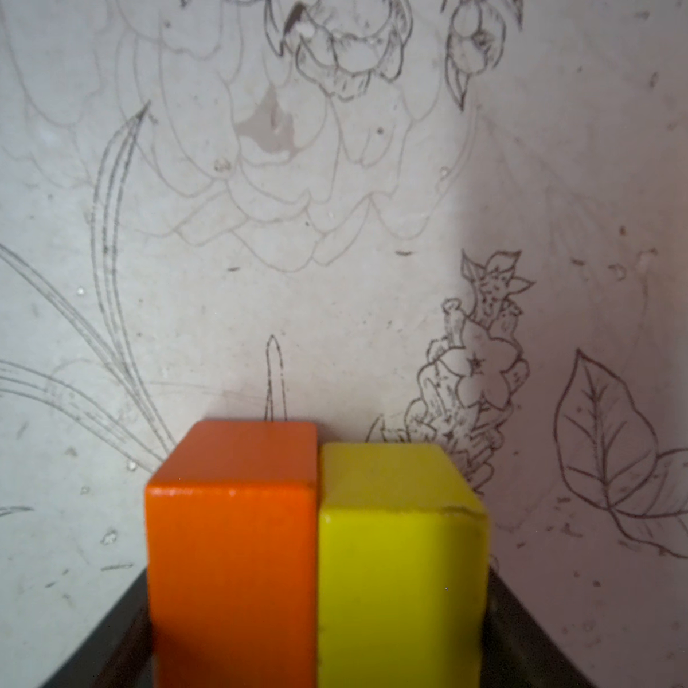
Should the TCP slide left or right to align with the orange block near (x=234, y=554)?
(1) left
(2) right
(1)
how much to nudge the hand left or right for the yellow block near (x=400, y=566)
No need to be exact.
Right by 15 millimetres.
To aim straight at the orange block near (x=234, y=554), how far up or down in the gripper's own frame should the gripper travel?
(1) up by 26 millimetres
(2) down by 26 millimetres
(1)
